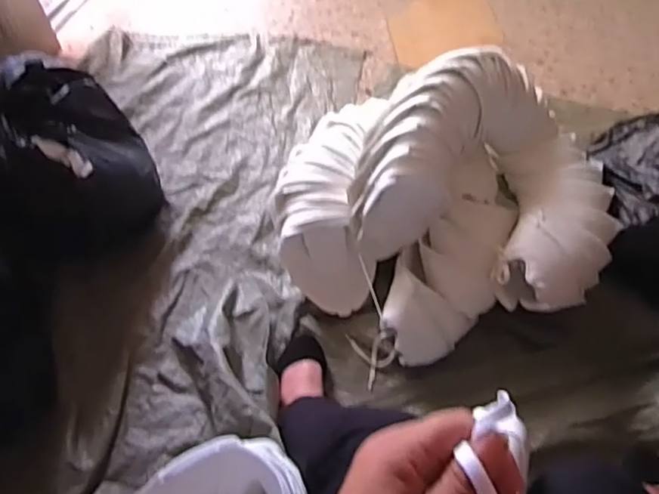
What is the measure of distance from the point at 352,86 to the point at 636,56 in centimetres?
78.9

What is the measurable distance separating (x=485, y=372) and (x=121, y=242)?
75.4cm

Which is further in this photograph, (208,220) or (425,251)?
(208,220)

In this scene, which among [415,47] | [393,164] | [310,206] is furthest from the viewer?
[415,47]

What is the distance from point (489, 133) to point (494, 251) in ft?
0.78

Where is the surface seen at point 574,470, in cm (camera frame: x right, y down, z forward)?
(24.4, 22.2, 59.3)

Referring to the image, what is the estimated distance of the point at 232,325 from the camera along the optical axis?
1.16 meters

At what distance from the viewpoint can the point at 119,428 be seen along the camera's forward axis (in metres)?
1.05

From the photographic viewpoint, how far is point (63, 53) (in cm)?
159.9

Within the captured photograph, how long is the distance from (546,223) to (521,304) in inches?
6.09

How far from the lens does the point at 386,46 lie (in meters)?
1.66

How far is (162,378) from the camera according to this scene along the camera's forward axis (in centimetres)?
110.1

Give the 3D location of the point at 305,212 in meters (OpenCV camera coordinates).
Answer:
(-0.046, -0.066, 1.154)

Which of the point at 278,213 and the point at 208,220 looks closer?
the point at 278,213

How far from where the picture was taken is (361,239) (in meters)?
1.13

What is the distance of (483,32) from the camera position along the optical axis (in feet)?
5.47

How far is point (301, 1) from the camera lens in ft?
5.80

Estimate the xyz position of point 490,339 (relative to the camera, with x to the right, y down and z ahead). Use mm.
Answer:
(304, 174, 1126)

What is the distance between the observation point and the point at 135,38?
5.338 feet

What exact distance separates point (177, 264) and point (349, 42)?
32.29 inches

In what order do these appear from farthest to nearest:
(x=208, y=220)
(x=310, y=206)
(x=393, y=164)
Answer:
(x=208, y=220) > (x=310, y=206) > (x=393, y=164)

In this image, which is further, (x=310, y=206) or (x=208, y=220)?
(x=208, y=220)

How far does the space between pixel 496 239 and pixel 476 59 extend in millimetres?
337
